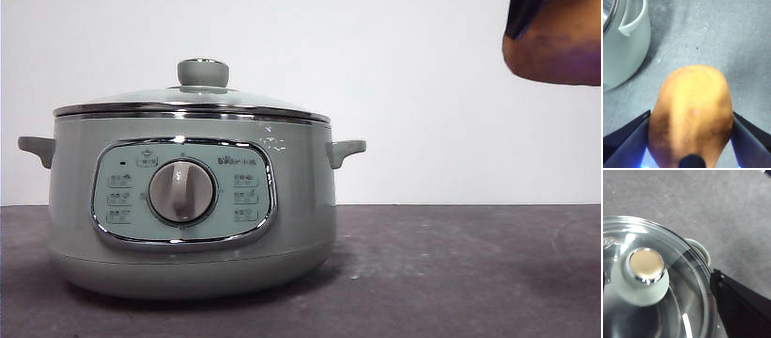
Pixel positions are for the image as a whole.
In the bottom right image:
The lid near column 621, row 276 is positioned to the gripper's left.
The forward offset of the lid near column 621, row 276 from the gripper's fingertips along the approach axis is 10 cm.
